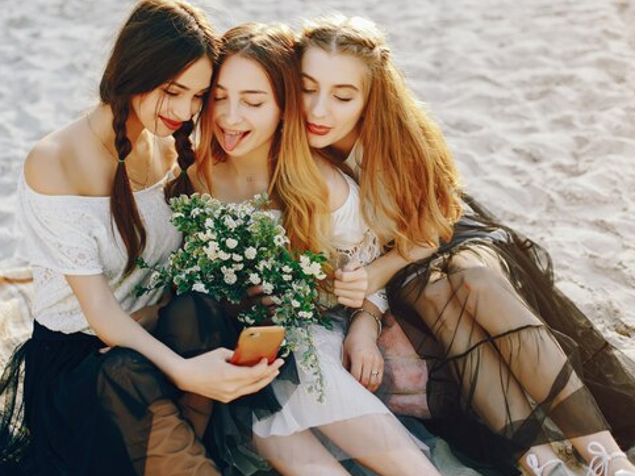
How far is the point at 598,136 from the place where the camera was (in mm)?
5370

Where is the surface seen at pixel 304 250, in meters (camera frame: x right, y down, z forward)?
(-0.06, 0.05, 3.32)

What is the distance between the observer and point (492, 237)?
358 cm

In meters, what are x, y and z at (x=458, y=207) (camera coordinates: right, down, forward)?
(0.63, -0.14, 3.60)

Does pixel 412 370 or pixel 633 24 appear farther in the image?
pixel 633 24

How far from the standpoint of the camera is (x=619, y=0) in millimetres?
7093

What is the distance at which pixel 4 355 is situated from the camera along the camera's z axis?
382 cm

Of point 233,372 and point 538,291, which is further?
point 538,291

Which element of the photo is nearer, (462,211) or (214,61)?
(214,61)

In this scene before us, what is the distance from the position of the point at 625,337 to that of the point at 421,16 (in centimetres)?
407

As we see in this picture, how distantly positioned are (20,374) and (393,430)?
1526 millimetres

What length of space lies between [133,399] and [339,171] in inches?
54.3

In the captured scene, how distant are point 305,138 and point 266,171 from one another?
0.26 meters

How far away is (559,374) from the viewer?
3038 millimetres

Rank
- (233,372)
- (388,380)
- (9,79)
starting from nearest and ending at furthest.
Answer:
(233,372)
(388,380)
(9,79)

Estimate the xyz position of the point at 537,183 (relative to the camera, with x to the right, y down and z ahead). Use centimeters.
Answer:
(136, -34, 499)

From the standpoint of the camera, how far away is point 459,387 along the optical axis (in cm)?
315

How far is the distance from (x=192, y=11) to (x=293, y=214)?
899mm

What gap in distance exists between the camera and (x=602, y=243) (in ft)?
14.7

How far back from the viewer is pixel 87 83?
20.0ft

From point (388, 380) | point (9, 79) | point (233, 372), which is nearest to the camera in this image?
point (233, 372)

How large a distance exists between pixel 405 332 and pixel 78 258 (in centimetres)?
136

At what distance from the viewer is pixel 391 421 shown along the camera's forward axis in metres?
2.95
